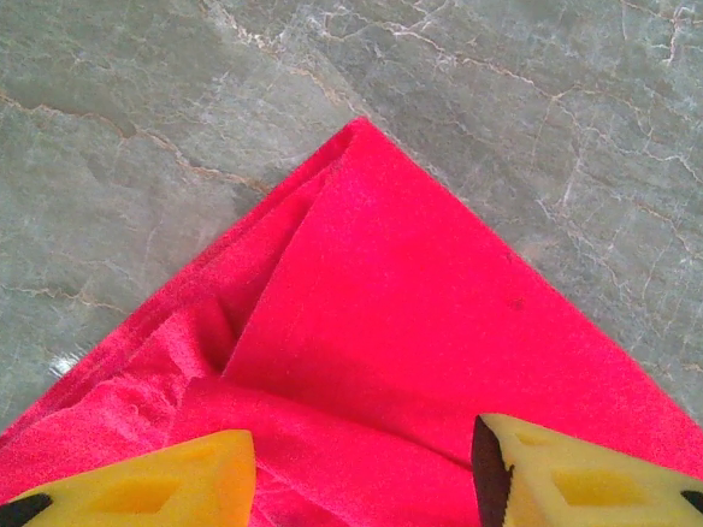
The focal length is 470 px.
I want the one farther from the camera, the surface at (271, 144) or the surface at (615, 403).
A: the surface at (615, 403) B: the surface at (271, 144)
A
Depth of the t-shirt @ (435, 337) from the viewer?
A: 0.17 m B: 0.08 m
A
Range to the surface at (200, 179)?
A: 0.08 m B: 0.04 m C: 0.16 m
C
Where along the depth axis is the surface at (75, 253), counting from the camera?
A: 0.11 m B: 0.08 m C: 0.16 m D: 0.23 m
C
